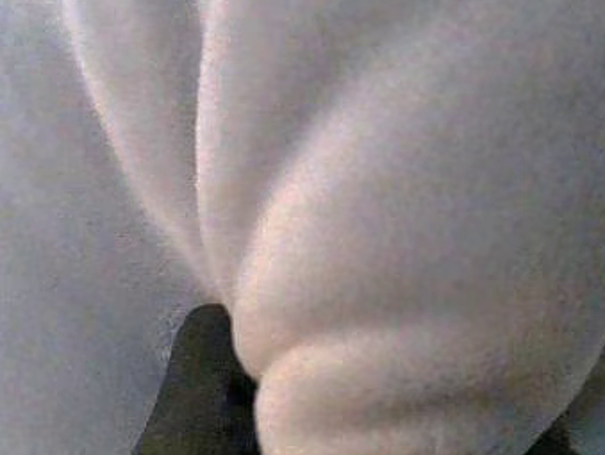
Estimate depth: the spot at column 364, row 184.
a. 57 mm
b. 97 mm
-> a.
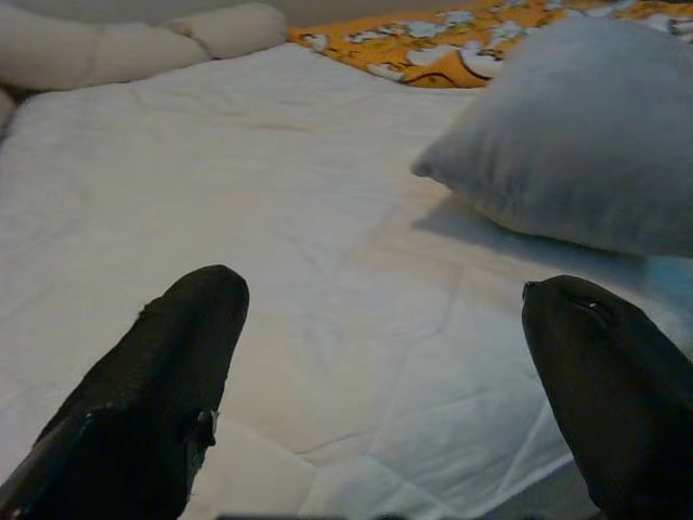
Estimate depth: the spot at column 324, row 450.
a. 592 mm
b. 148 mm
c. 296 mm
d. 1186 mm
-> c.
